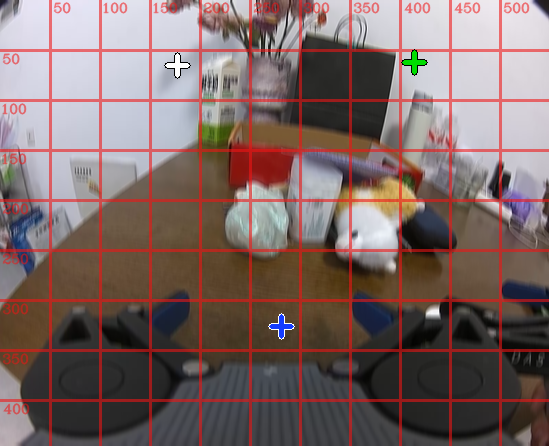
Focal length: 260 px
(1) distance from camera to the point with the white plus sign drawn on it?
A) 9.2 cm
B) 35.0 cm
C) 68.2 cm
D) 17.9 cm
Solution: C) 68.2 cm
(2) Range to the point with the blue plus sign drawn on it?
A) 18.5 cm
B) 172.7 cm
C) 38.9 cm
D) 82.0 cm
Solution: A) 18.5 cm
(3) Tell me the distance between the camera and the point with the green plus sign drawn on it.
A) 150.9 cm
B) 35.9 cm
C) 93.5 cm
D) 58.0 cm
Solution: D) 58.0 cm
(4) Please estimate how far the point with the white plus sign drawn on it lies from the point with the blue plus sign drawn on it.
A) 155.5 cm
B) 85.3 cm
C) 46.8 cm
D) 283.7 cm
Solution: B) 85.3 cm
